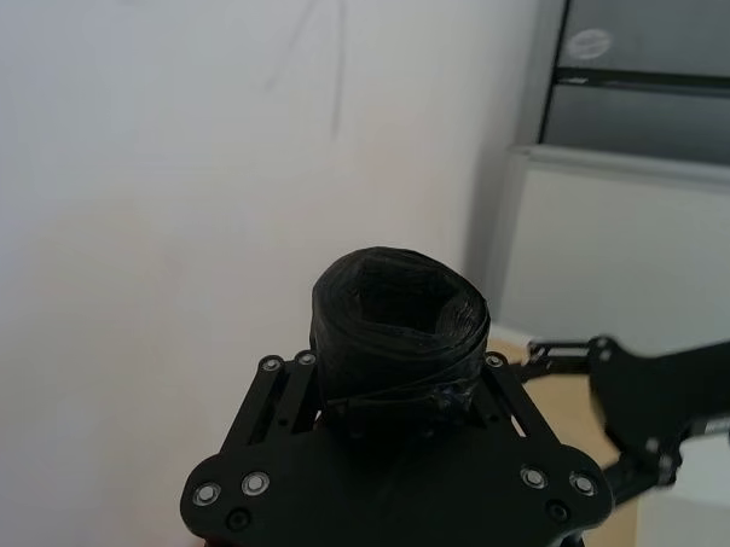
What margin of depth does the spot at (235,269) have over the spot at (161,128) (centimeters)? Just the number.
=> 8
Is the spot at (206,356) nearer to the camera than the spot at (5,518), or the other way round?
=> spot at (5,518)
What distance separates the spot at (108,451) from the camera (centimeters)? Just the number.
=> 24
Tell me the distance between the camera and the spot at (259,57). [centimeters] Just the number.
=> 27
